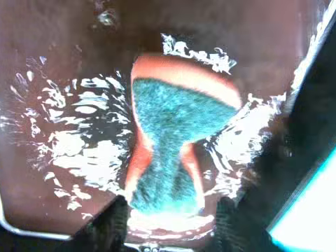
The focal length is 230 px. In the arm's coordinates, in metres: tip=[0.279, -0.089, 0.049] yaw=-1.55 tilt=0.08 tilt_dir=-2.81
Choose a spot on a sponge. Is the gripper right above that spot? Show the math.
Sponge: pixel (171, 133)
Where the gripper would land: (169, 170)
Offset right in the picture ≈ 0.001 m
Offset up in the picture ≈ 0.024 m
Picture right, in the arm's axes = (cos(yaw), sin(yaw)) = (cos(-1.55), sin(-1.55)) = (0.021, -1.000)
Picture up, in the arm's axes = (-sin(yaw), cos(yaw)) = (1.000, 0.021)
Move = offset right × picture right + offset up × picture up = 0.001 × (0.021, -1.000) + 0.024 × (1.000, 0.021) = (0.024, 0.000) m
New position = tip + move = (0.279, -0.089) + (0.024, 0.000) = (0.303, -0.089) m
Distance to move = √(0.024² + 0.000²) = 0.024 m
Lined up (within 0.02 m)? 0.024 ≥ 0.02, so no
